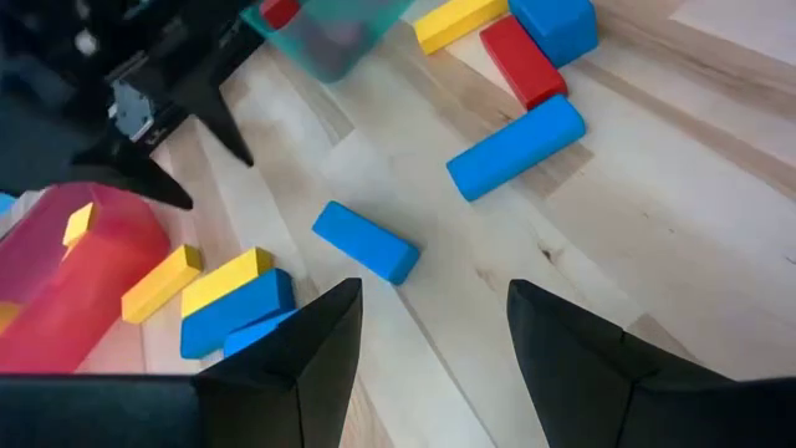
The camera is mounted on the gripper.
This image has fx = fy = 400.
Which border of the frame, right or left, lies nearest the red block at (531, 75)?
Right

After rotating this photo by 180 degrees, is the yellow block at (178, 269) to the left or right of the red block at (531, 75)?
Right

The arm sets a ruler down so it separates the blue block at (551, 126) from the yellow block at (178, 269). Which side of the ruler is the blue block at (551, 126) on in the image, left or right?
Right

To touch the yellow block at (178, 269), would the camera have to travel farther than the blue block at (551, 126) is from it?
Yes

